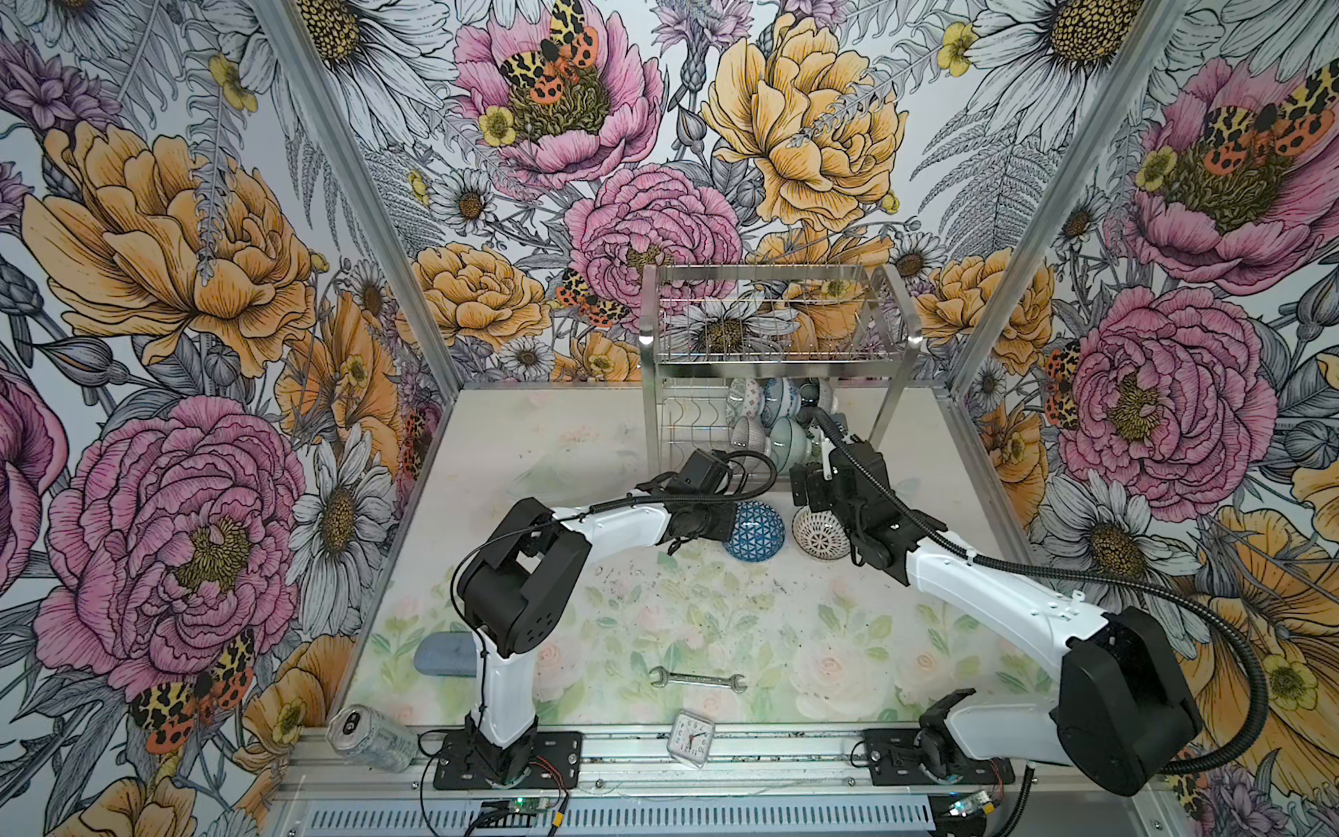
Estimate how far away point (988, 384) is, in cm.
117.2
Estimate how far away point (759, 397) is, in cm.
106.6
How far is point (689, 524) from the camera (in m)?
0.74
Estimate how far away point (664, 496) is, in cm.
70.8
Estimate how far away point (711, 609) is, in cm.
89.8
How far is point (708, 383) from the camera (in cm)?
117.8
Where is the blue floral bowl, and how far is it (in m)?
(776, 388), 1.135 m
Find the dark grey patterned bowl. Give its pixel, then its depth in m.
(807, 395), 1.141 m
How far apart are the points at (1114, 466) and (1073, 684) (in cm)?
56.4
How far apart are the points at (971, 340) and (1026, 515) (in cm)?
39.3
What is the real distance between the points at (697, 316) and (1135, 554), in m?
0.85
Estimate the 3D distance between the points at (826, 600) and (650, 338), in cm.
54.3
